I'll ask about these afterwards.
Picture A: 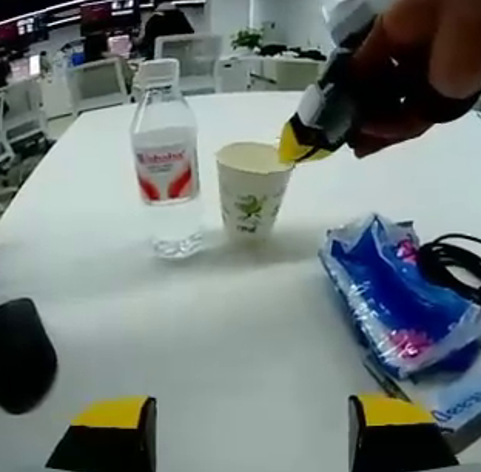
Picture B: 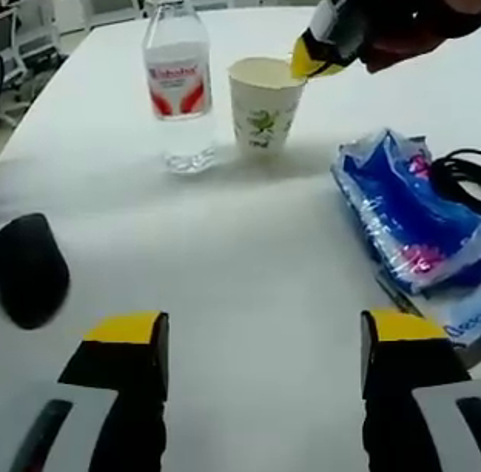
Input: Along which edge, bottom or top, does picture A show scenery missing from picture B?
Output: top
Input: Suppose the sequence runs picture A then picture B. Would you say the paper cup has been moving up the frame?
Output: yes
